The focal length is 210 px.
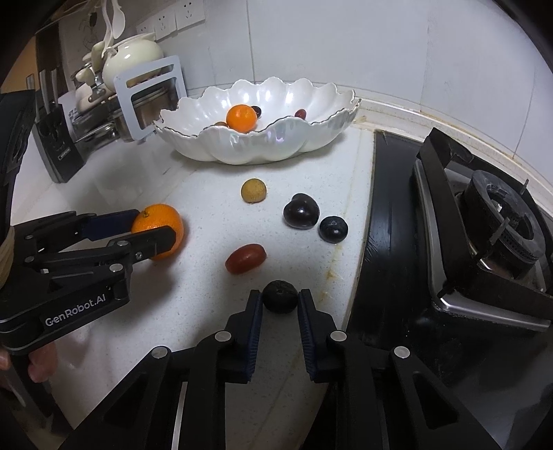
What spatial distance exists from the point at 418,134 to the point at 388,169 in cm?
19.1

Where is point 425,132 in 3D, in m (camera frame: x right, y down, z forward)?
(0.274, -0.199, 0.293)

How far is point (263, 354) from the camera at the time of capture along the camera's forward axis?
11.3 cm

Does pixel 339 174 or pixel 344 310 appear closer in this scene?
pixel 344 310

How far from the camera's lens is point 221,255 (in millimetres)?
161

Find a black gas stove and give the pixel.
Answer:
(483, 221)

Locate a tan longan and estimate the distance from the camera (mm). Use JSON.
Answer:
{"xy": [253, 190], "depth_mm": 185}

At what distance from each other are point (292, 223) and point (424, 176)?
169 mm

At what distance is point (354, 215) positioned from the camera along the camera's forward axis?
181mm

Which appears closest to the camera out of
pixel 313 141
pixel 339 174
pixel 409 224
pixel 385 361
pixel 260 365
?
pixel 385 361

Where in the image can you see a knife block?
(55, 145)

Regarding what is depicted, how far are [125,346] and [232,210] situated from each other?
150 mm

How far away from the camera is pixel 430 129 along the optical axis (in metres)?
0.285

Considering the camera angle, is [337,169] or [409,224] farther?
[337,169]

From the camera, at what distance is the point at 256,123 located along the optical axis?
28.2 cm

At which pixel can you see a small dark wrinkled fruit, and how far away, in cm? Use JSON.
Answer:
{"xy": [280, 296], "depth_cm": 12.3}

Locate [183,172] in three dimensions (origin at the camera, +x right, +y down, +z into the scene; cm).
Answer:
(-12.5, -8.5, 24.7)

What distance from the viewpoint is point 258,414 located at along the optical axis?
0.089 meters

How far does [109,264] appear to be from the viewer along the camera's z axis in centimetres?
7.6

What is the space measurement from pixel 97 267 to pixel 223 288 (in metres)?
0.088

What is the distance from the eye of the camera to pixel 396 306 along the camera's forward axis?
0.395 ft

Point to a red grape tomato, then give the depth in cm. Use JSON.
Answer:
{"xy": [246, 257], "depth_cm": 14.3}
